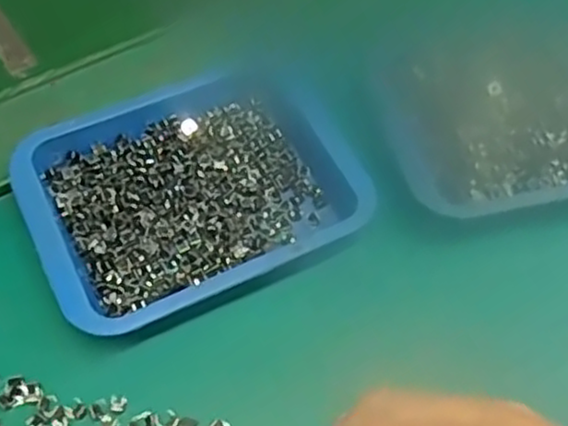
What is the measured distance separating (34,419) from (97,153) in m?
0.135

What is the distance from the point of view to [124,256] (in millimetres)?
338

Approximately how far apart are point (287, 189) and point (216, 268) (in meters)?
0.058

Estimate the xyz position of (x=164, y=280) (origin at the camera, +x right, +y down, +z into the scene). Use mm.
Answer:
(-56, 32, 336)

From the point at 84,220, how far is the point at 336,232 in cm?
12.2

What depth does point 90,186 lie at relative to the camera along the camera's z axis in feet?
1.160

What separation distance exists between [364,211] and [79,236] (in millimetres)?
138

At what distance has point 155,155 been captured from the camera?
36.6cm

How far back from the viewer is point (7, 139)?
369 millimetres

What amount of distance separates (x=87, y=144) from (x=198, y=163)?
5.8 cm

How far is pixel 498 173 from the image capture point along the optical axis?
36.3 cm

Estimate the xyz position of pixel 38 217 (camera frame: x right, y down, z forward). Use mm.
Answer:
(-115, 2, 331)

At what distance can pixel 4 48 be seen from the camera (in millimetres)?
409

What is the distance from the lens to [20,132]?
372mm

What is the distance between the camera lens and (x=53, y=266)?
316 mm

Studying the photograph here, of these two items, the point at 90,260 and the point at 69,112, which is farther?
the point at 69,112

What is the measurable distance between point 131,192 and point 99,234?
2.7cm

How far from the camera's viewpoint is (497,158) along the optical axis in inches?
14.32

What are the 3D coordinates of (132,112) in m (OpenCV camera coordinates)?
(-0.080, -0.053, 0.376)

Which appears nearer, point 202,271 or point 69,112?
point 202,271
